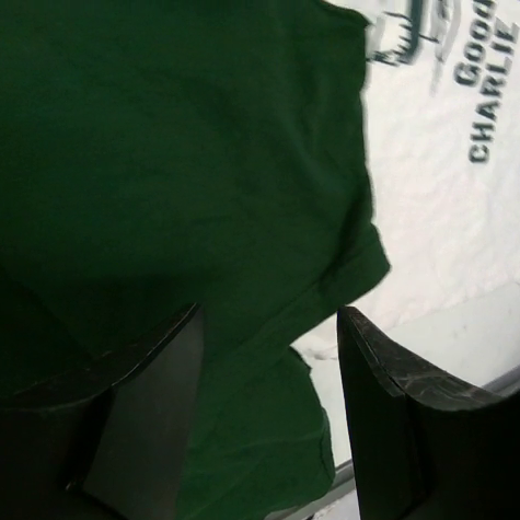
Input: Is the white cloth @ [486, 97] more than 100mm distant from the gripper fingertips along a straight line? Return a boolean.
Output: true
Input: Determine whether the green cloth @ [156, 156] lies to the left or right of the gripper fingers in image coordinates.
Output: left
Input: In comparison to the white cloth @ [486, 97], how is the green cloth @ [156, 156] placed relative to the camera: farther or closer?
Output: closer
